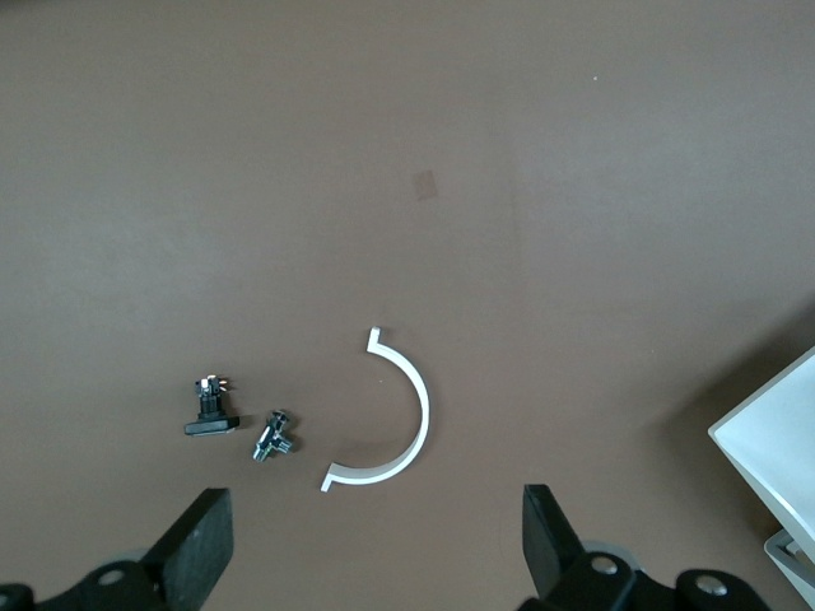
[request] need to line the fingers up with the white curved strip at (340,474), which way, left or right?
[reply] Left
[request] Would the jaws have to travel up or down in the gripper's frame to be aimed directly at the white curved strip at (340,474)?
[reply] Down
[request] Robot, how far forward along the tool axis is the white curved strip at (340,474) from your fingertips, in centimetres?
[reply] ~38.8 cm
